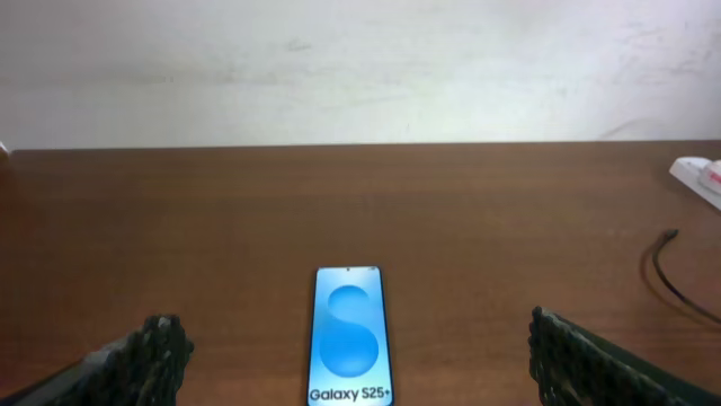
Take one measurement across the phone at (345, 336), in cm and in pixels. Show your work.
Actual span ≈ 7.3 cm
Edge pixels: (311, 336), (386, 336)
Span in the image = 386 - 311 = 75 px
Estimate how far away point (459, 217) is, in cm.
51.1
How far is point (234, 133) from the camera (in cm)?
63.9
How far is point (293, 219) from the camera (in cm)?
50.2
